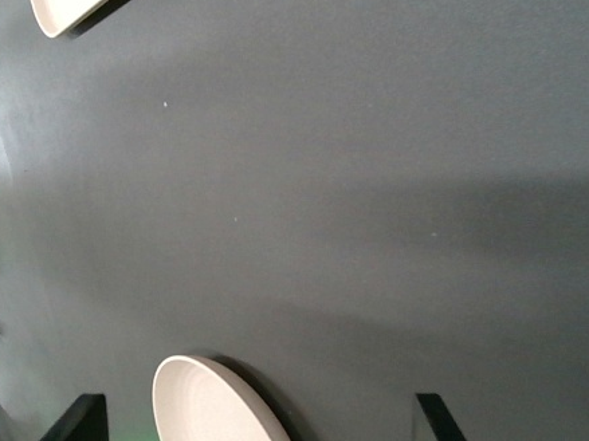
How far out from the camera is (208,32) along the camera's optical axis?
0.315 meters

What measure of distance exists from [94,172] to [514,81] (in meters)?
0.395

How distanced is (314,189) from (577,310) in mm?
140

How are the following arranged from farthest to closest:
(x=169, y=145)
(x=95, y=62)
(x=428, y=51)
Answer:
(x=95, y=62) > (x=169, y=145) > (x=428, y=51)

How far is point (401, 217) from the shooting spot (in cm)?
24.9

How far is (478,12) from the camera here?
199 mm

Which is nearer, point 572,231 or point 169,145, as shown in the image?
point 572,231

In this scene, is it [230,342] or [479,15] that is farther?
[230,342]

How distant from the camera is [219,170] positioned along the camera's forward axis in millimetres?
344

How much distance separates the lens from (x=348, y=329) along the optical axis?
0.296m

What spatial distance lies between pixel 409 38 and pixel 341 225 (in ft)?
0.332

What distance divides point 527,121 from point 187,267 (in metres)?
0.283

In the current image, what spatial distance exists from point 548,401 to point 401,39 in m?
0.167

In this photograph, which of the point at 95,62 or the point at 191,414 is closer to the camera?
the point at 95,62

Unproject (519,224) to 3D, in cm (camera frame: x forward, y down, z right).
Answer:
(21.0, 0.2, 9.0)

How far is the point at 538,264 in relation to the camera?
0.683 feet

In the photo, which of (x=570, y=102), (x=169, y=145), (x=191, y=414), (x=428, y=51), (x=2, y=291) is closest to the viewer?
(x=570, y=102)

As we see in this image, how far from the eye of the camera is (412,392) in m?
0.273

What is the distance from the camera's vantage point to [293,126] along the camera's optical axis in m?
0.285

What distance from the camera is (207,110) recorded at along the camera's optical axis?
33.6cm

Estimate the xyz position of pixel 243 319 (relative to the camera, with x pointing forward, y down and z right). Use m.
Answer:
(0.371, 0.071, -0.037)

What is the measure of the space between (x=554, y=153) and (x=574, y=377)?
9.1 cm

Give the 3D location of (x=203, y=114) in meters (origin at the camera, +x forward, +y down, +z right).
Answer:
(0.339, -0.069, -0.060)
